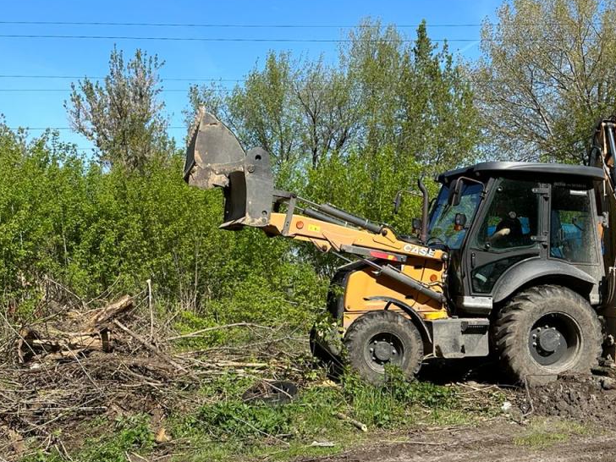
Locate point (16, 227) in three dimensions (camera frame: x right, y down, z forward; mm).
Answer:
(-4174, -50, 10443)

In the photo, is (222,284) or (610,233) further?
(222,284)

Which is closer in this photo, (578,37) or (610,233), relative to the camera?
(610,233)

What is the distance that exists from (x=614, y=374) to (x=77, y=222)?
344 inches

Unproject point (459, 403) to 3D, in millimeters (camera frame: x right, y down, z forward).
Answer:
(1645, 1865, 7760)

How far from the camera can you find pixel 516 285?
8290 millimetres

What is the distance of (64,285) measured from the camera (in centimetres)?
1024

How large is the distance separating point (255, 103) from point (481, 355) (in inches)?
920

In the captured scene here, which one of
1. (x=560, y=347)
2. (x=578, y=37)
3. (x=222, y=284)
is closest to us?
(x=560, y=347)

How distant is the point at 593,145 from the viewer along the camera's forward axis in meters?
9.83

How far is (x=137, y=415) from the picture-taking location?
6725 millimetres

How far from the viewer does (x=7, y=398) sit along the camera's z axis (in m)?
6.57

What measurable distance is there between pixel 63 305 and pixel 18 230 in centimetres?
216

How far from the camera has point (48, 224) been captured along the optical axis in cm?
1155

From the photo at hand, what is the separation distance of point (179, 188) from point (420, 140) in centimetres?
1675

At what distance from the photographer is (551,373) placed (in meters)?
8.40

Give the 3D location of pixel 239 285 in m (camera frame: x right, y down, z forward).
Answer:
(-1.10, 0.88, 11.60)

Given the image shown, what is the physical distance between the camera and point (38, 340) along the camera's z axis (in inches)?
292

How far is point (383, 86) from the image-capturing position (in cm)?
2997

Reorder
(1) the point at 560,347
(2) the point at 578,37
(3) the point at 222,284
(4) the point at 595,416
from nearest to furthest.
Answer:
(4) the point at 595,416 < (1) the point at 560,347 < (3) the point at 222,284 < (2) the point at 578,37

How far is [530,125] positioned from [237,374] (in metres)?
23.7

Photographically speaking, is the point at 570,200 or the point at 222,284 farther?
the point at 222,284

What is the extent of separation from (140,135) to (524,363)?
15895 mm
